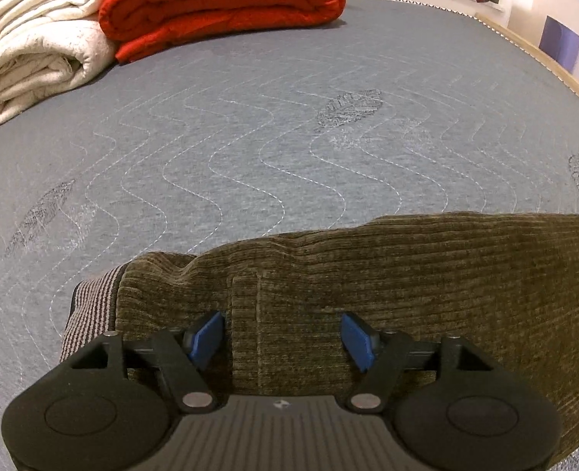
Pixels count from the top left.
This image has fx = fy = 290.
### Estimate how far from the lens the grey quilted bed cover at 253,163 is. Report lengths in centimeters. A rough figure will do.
Its depth is about 28cm.

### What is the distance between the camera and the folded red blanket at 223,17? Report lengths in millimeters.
Roughly 518mm from the viewpoint.

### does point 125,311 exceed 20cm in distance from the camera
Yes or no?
no

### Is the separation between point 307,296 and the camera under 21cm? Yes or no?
yes

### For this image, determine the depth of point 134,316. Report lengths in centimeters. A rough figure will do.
13cm.

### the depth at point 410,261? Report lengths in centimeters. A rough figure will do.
Depth: 14cm.

